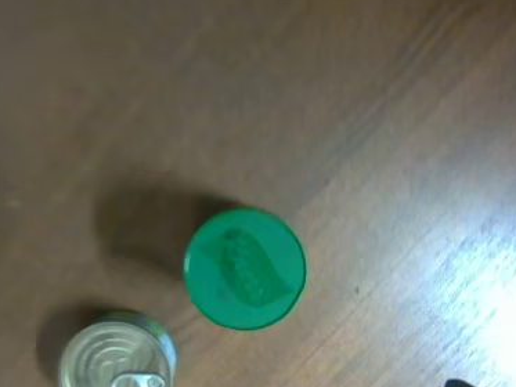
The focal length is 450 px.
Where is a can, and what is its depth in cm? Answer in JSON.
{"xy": [119, 354], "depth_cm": 29.8}
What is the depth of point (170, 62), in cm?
30.9
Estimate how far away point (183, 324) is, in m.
0.33
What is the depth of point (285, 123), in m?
0.31
